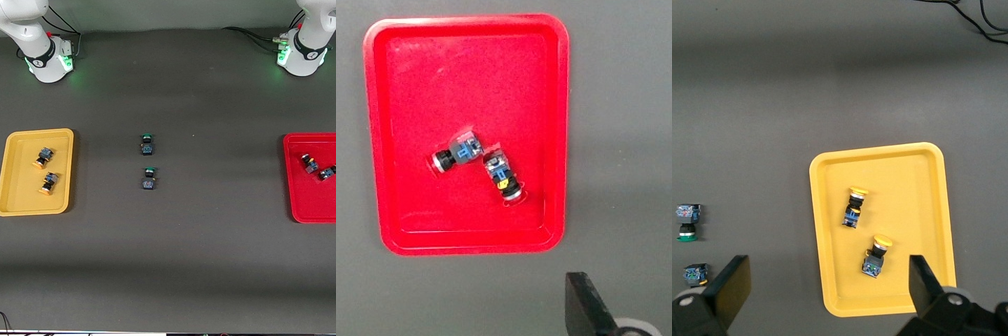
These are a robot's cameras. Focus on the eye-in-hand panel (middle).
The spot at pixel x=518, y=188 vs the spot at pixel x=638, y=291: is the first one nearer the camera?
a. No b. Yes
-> b. Yes
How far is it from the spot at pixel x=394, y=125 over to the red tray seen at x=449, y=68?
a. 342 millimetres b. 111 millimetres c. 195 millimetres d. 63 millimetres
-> b. 111 millimetres
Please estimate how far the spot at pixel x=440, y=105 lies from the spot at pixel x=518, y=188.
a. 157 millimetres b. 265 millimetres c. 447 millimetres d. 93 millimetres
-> a. 157 millimetres
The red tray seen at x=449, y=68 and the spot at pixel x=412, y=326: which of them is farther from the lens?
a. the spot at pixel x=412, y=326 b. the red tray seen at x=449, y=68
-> a. the spot at pixel x=412, y=326
